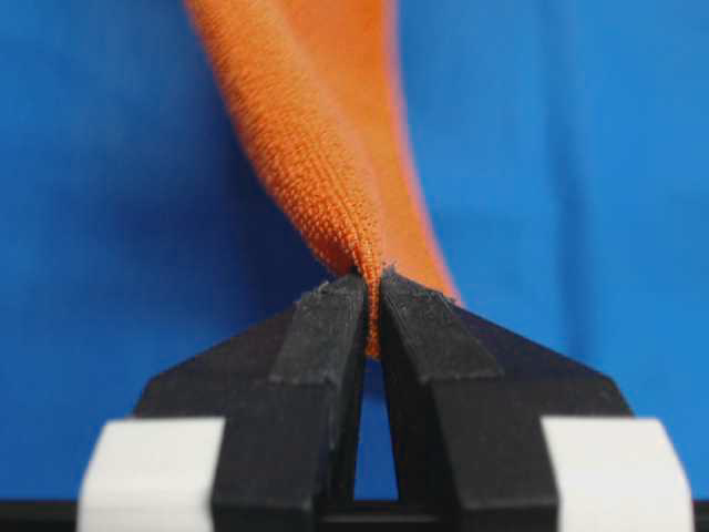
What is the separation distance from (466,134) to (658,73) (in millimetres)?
99

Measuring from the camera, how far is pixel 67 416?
288 millimetres

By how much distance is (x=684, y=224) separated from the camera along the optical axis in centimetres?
31.4

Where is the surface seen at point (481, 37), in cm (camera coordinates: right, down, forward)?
(6.7, -10.7, 33.7)

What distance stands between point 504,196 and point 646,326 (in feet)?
0.27

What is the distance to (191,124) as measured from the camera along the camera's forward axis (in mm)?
324

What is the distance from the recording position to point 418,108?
327 millimetres

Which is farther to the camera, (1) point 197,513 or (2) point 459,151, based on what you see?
(2) point 459,151

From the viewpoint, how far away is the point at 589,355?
0.979 feet

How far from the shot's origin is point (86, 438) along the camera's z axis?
0.938 ft

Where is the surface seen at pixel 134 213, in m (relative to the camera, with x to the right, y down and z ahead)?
(-0.092, -0.021, 0.312)

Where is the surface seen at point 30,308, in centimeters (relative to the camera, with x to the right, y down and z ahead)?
(-13.3, 2.0, 30.1)

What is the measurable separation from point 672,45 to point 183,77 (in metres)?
0.23

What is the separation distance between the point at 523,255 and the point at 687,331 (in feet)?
0.25

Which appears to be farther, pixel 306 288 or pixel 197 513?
pixel 306 288

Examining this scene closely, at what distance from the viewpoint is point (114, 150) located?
1.049 ft

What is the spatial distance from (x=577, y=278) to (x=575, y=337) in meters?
0.03

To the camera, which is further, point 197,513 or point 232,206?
point 232,206

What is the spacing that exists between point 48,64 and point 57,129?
34mm

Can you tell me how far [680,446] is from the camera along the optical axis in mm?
288

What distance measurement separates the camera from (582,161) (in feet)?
1.05
